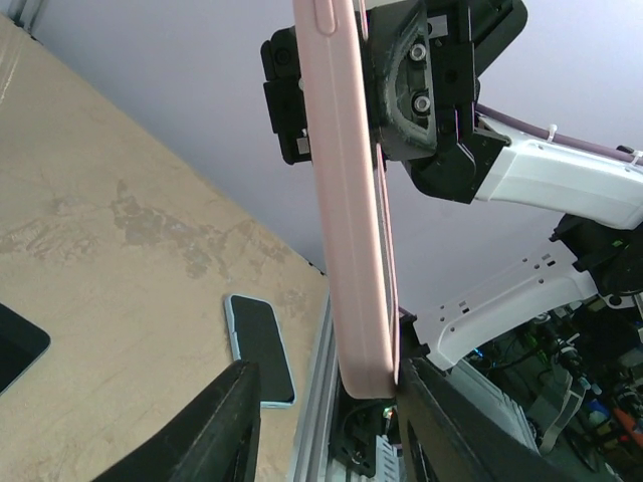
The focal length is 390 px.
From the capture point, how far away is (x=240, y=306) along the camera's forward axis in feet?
1.684

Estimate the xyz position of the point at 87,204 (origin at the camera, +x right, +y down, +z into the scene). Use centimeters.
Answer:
(-28.1, -4.5, 46.5)

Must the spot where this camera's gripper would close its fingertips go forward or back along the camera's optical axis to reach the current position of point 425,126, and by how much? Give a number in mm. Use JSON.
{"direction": "forward", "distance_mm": 76}

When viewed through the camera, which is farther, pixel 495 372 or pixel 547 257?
pixel 495 372

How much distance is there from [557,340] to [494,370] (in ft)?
4.226

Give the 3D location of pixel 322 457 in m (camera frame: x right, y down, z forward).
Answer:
(-0.001, 0.250, 0.453)

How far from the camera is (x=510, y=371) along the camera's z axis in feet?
8.930

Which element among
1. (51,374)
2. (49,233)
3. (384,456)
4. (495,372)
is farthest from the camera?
(495,372)

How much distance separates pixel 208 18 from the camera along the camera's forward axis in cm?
63.5

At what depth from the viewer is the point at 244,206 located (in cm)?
76.8

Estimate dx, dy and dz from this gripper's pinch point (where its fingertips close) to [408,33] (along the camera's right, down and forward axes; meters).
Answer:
(0.032, -0.114, 0.055)

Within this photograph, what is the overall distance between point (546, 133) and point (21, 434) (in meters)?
0.472

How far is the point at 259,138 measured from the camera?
710 mm

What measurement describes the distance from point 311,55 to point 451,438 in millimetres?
70

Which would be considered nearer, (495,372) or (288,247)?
(288,247)

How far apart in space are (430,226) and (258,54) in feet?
1.436

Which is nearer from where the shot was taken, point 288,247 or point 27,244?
point 27,244

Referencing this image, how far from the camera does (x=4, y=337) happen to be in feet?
1.006

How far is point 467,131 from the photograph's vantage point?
0.651 feet

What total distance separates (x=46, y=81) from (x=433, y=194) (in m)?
0.589

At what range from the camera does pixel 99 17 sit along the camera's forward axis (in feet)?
2.135

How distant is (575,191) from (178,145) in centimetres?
64.0

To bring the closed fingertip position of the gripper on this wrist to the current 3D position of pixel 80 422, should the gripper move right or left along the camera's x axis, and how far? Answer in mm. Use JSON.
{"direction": "left", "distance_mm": 195}

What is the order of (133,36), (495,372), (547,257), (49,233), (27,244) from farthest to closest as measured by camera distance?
1. (495,372)
2. (133,36)
3. (547,257)
4. (49,233)
5. (27,244)

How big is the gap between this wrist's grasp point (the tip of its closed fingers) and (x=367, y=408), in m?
0.477

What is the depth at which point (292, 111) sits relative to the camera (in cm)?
20.4

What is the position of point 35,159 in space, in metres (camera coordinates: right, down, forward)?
(-0.338, -0.098, 0.457)
